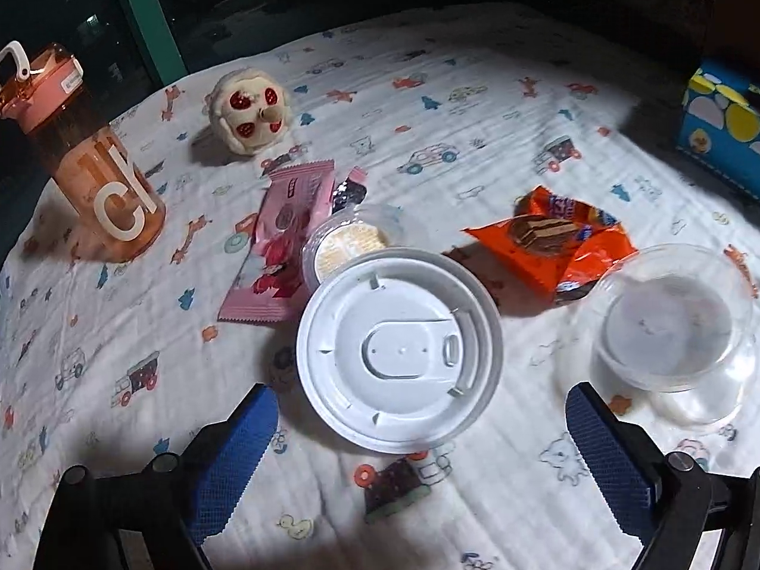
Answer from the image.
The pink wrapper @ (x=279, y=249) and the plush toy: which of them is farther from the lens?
the plush toy
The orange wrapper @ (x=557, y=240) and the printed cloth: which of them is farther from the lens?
the orange wrapper
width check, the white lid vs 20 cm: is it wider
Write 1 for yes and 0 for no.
0
